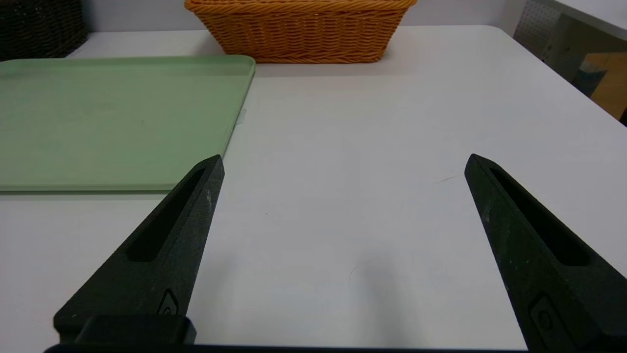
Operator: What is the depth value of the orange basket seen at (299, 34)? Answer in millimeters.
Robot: 413mm
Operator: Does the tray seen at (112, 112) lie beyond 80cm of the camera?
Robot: no
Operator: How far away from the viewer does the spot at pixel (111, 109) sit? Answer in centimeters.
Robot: 36.5cm
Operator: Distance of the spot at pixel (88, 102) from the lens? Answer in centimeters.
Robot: 37.8cm
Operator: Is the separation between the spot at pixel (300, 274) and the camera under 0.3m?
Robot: yes
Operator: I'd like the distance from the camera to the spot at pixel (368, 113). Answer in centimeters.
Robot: 34.9cm
